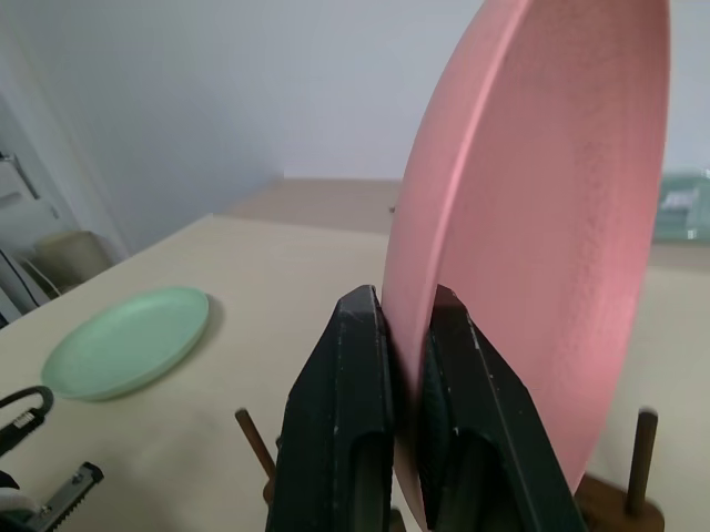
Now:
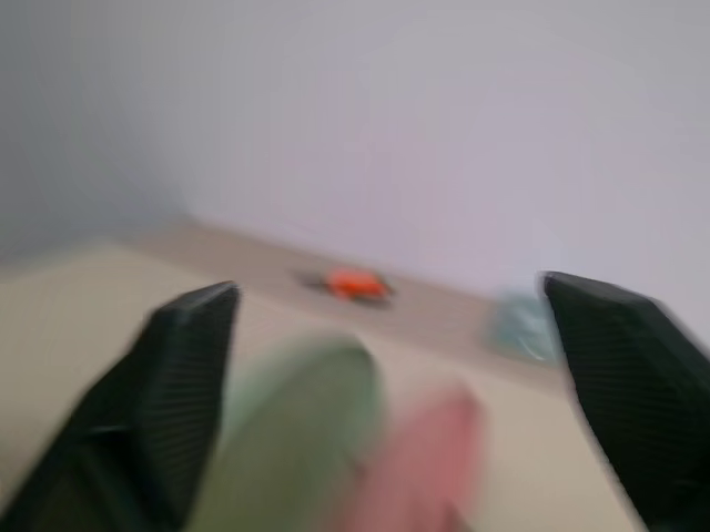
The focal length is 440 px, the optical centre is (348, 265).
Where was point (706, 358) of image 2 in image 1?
on the gripper
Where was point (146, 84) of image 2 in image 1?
[185, 41]
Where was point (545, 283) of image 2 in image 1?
on the gripper
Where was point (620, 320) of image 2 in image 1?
on the gripper
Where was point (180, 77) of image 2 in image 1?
[213, 21]
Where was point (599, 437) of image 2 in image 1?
on the gripper
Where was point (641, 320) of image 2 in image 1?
on the gripper
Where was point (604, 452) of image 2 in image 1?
on the gripper
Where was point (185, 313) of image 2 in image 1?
on the gripper
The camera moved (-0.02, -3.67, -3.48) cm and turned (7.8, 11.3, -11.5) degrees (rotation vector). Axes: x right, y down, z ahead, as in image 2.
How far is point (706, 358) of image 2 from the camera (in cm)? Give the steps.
Same point in image 1: it moves with the camera, so can't triangulate
Depth ≈ 6.3 cm
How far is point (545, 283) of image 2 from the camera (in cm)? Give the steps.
Same point in image 1: it moves with the camera, so can't triangulate
Depth ≈ 10.1 cm
